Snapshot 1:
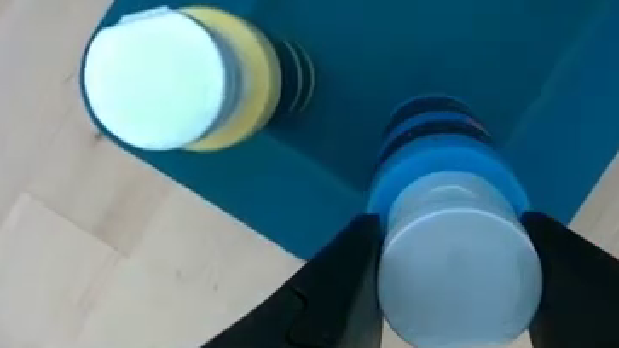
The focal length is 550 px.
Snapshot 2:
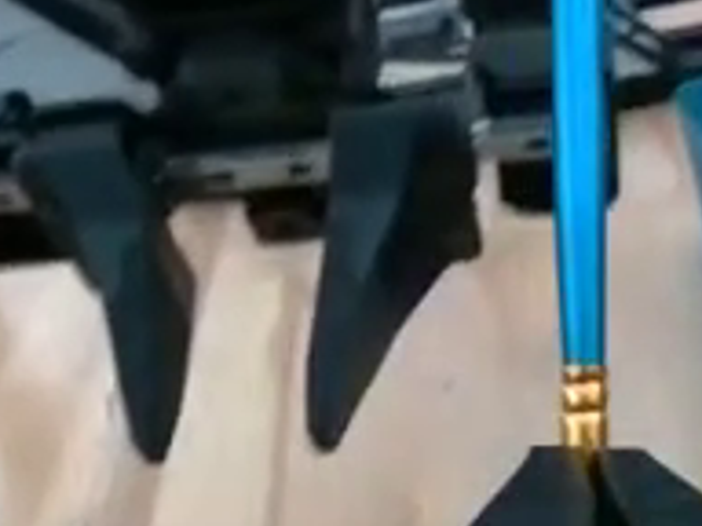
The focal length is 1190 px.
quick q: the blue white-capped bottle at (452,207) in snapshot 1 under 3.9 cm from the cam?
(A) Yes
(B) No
B
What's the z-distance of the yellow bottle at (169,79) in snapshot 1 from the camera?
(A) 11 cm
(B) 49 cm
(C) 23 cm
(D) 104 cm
A
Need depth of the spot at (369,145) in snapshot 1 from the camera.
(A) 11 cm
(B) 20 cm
B
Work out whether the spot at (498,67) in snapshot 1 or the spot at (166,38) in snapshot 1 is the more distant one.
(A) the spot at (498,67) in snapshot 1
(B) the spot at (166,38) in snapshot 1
A
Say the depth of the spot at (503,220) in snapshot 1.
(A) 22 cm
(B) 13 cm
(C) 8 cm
C
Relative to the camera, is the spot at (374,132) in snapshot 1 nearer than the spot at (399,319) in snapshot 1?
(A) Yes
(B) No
B
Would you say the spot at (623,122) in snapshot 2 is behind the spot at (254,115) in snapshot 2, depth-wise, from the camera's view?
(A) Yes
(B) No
A
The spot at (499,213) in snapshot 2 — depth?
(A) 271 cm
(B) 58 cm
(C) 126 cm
B
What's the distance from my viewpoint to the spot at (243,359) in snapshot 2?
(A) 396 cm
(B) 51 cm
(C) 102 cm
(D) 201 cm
B
